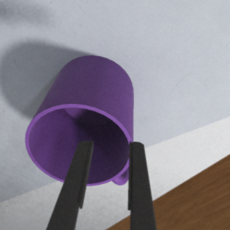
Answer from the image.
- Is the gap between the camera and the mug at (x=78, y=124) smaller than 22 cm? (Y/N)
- N
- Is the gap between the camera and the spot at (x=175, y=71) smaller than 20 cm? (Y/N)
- N
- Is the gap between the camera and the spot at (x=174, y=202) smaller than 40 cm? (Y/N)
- N
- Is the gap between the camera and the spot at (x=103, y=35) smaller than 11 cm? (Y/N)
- N
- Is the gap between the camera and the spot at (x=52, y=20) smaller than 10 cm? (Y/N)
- N
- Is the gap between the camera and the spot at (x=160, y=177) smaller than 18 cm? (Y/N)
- N
